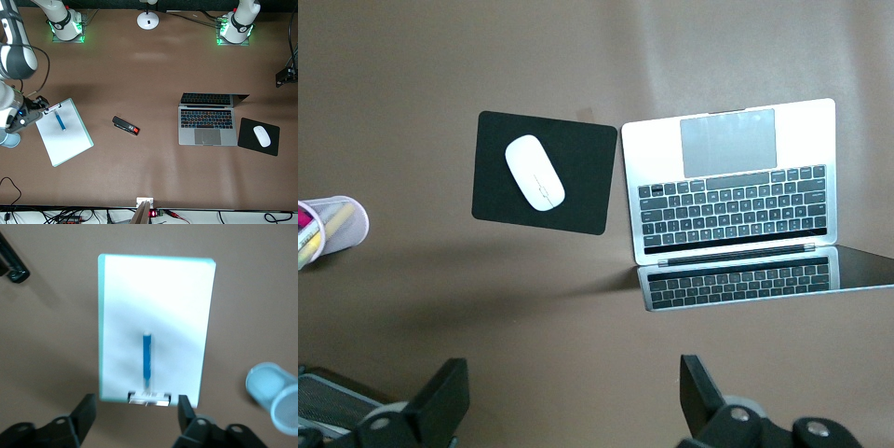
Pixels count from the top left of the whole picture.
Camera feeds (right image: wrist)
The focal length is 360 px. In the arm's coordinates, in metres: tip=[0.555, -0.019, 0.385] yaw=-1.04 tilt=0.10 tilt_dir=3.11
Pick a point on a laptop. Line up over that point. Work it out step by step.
Laptop: pixel (736, 206)
Spot straight below the gripper: (605, 225)
Error right in the picture ≈ 0.193 m
Error up in the picture ≈ 0.027 m
Picture right, in the arm's axes = (cos(yaw), sin(yaw)) = (cos(-1.04), sin(-1.04)) = (0.506, -0.862)
Picture up, in the arm's axes = (-sin(yaw), cos(yaw)) = (0.862, 0.506)
Move = error right × picture right + error up × picture up = 0.193 × (0.506, -0.862) + 0.027 × (0.862, 0.506) = (0.121, -0.153) m
New position = tip + move = (0.555, -0.019) + (0.121, -0.153) = (0.676, -0.172) m
Distance to move = √(0.121² + (-0.153)²) = 0.195 m
Lined up before the move (within 0.02 m)? 0.195 ≥ 0.02, so no
